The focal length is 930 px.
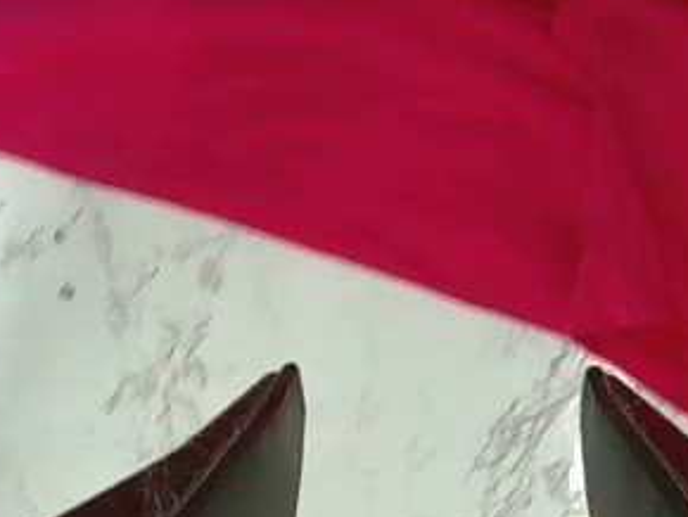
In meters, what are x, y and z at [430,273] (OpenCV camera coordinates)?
(0.029, 0.005, 0.305)

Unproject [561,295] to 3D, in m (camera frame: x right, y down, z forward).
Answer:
(0.065, 0.011, 0.272)

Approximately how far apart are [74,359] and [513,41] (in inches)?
10.33

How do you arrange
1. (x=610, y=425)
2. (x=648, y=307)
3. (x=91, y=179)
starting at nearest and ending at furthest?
1. (x=610, y=425)
2. (x=648, y=307)
3. (x=91, y=179)

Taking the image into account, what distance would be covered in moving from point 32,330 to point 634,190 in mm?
311

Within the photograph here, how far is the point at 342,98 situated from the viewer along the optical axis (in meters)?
0.32

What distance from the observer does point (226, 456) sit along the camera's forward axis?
10.8 cm

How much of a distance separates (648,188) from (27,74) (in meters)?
0.29

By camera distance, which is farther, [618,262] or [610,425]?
[618,262]

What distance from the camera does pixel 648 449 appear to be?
0.11 m

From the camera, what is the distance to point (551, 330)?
0.916 feet

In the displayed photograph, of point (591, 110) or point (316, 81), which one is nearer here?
point (591, 110)

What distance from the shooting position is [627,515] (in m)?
0.11

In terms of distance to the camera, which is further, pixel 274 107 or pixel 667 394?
pixel 274 107

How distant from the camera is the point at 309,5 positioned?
0.32 meters

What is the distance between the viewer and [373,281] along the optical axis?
1.069ft

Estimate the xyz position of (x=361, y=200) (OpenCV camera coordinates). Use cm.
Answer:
(0.7, -2.0, 31.9)

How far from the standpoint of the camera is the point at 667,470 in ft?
0.32

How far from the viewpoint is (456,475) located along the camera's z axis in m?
0.31

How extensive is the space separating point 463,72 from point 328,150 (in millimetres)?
61

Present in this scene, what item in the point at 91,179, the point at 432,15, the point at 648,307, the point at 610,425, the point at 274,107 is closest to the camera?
the point at 610,425

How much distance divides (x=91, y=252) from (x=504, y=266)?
209 millimetres

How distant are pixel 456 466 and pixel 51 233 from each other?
224 mm
